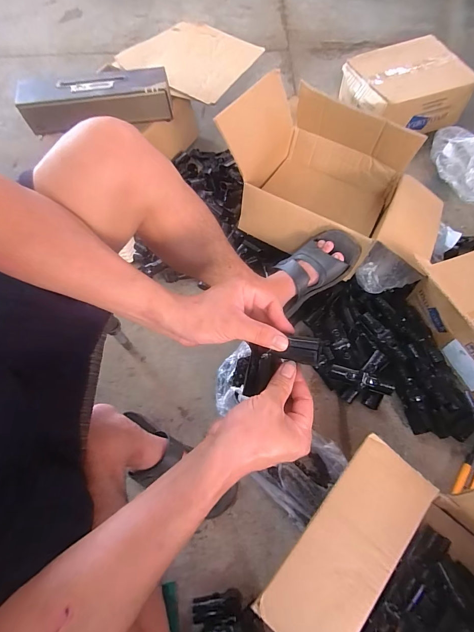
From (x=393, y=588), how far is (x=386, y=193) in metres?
0.853

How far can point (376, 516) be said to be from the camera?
1.602ft

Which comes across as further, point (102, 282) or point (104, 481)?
point (104, 481)

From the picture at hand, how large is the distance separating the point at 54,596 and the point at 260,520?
1.448 ft

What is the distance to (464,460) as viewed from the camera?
2.096ft

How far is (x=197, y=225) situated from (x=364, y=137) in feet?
1.769

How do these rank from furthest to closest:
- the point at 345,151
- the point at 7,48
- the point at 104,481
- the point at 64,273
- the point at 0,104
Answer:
1. the point at 7,48
2. the point at 0,104
3. the point at 345,151
4. the point at 104,481
5. the point at 64,273

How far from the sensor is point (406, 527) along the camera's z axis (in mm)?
488

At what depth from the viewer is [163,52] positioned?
3.216ft

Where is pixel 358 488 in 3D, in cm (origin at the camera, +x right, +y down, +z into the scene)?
(19.3, 27.2, 49.8)

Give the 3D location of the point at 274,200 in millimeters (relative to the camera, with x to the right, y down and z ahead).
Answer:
(84, -252, 673)

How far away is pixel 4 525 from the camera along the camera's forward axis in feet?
1.202

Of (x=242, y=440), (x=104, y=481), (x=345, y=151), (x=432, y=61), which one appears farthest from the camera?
(x=432, y=61)

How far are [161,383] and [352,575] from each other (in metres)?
0.485

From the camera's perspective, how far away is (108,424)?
1.854 ft

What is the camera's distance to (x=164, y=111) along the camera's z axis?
850 mm

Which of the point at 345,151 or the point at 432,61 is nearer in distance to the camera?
the point at 345,151

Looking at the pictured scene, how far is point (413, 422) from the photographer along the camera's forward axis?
658 mm

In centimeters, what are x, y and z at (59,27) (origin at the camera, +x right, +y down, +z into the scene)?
(-78.4, -128.2, 138.1)

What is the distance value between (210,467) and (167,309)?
0.537 feet

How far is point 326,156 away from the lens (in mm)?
828

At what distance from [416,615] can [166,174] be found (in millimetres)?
766
